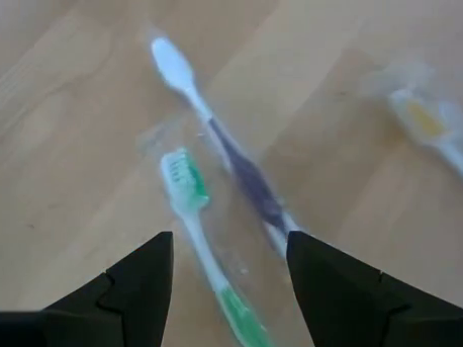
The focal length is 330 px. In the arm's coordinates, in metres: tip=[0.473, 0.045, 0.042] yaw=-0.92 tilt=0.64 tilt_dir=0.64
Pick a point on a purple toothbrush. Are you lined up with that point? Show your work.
Purple toothbrush: at (221, 152)
Spot straight below the gripper: (220, 253)
Error right in the picture ≈ 0.001 m
Error up in the picture ≈ 0.044 m
Picture right, in the arm's axes = (cos(yaw), sin(yaw)) = (cos(-0.92), sin(-0.92)) = (0.606, -0.796)
Picture up, in the arm's axes = (-sin(yaw), cos(yaw)) = (0.796, 0.606)
Move = error right × picture right + error up × picture up = 0.001 × (0.606, -0.796) + 0.044 × (0.796, 0.606) = (0.036, 0.026) m
New position = tip + move = (0.473, 0.045) + (0.036, 0.026) = (0.509, 0.071) m
Length of the move = √(0.036² + 0.026²) = 0.044 m
Lined up (within 0.02 m)? 0.044 ≥ 0.02, so no
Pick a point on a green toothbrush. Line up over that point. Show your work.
Green toothbrush: at (196, 235)
Spot straight below the gripper: (220, 253)
Error right in the picture ≈ -0.010 m
Error up in the picture ≈ 0.008 m
Picture right, in the arm's axes = (cos(yaw), sin(yaw)) = (cos(-0.92), sin(-0.92)) = (0.606, -0.796)
Picture up, in the arm's axes = (-sin(yaw), cos(yaw)) = (0.796, 0.606)
Move = error right × picture right + error up × picture up = -0.010 × (0.606, -0.796) + 0.008 × (0.796, 0.606) = (0.000, 0.013) m
New position = tip + move = (0.473, 0.045) + (0.000, 0.013) = (0.473, 0.058) m
Length of the move = √(0.000² + 0.013²) = 0.013 m
Lined up before the move (within 0.02 m)? 0.013 < 0.02, so yes
